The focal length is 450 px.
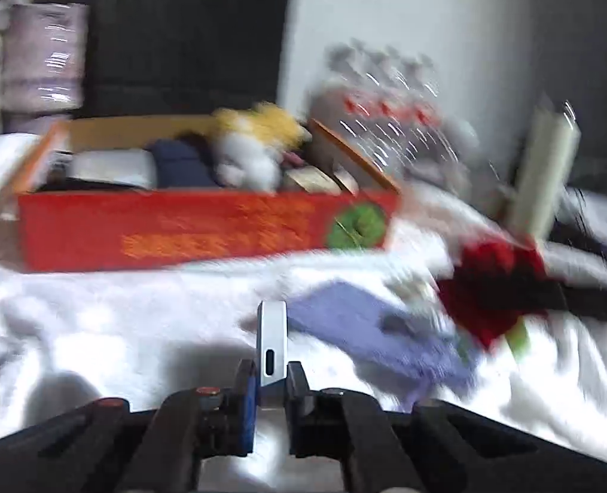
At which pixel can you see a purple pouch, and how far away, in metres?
(372, 333), 0.298 metres

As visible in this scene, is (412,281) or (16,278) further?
(412,281)

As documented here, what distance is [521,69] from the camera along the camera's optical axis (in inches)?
30.10

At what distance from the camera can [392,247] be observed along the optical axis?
0.42 m

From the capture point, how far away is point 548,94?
805mm

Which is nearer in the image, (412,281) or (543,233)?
(412,281)

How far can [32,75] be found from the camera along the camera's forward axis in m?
0.46

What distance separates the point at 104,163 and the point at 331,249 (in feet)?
0.77

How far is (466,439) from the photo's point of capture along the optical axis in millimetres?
78

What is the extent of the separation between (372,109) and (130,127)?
0.37 meters

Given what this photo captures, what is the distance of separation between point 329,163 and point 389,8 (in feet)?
1.14

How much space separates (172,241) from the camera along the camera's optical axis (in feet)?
1.11

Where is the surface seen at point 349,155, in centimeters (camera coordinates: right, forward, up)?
(5.0, 47.7, 9.9)

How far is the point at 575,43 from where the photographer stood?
30.13 inches

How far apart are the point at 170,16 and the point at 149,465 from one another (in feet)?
1.85

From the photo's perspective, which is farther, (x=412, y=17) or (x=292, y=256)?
(x=412, y=17)

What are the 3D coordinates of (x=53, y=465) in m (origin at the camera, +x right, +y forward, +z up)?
(-0.042, 0.060, -0.037)

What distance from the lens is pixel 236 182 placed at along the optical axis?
0.43 m
